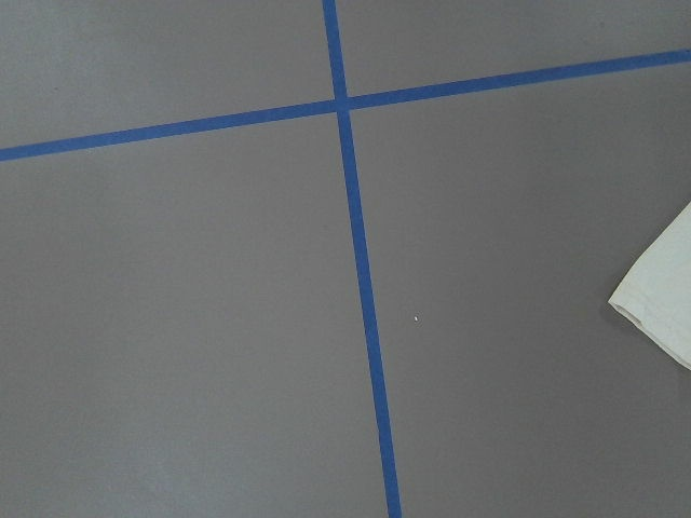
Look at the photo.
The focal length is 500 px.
### Judge whether the point at 246,266 lies more than 70 centimeters away from the camera.
no

### How far is it from the point at 644,176 over to the point at 170,399?
40.3 centimeters

### Could you estimate how far the point at 632,363 is from the camera?
37.8 centimeters

### In the actual world, the point at 307,401 is how far from the point at 246,266?
11.6 centimeters

### Give me the range from the camera to the point at 644,176.
37.7 centimeters

### How far away does the point at 307,401 sit from the point where this was shot?
39.1 centimeters

### depth from camera for the point at 414,214
38.6 centimeters

